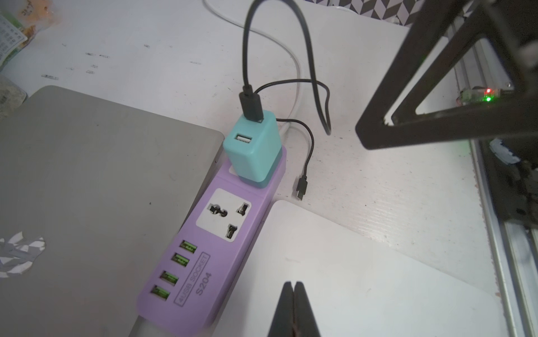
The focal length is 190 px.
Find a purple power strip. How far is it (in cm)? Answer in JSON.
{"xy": [185, 312], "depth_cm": 12.6}
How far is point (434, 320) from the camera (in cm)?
14.5
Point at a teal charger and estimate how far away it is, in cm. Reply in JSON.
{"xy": [253, 144], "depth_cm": 12.6}
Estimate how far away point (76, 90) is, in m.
0.230
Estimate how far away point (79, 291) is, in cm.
13.9
